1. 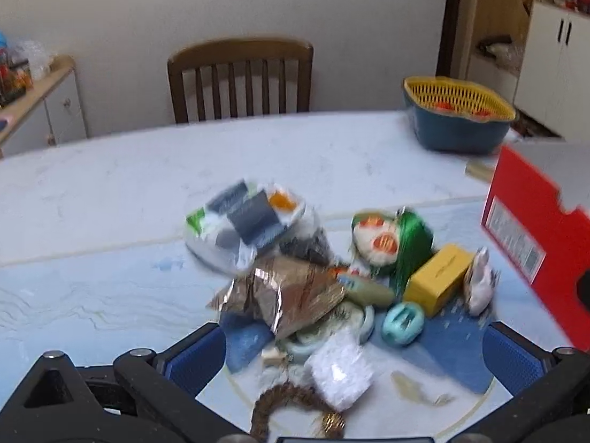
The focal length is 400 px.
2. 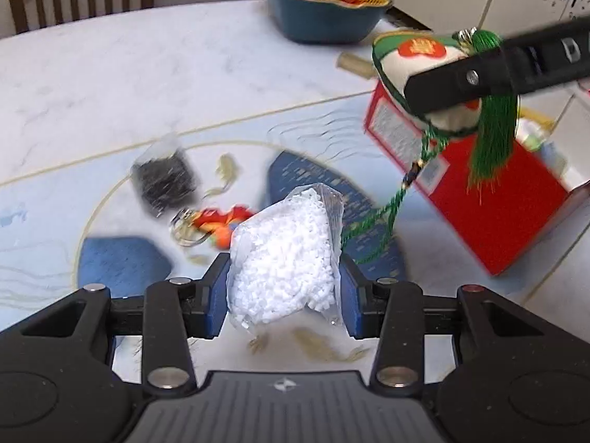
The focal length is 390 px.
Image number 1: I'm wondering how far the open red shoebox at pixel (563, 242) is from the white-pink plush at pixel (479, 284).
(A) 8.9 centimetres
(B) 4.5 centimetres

(A)

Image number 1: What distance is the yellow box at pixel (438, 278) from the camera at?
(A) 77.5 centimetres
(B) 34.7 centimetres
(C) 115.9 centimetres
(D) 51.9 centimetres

(B)

